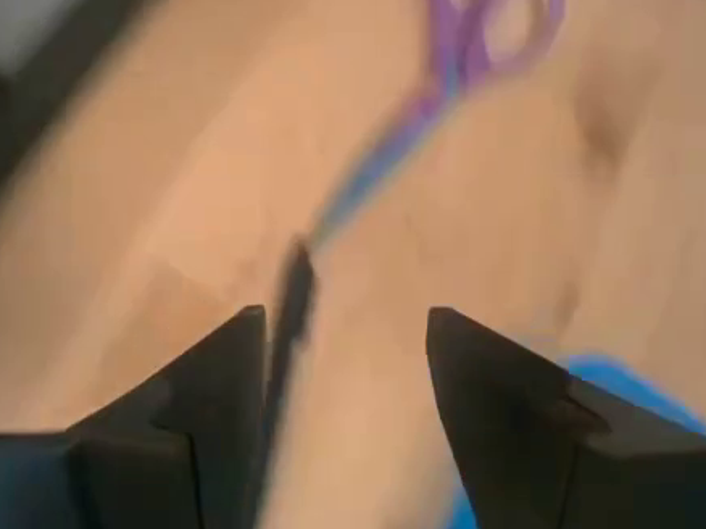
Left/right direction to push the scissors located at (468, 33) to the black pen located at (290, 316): left.
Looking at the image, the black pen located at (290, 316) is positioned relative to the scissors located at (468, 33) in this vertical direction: down.
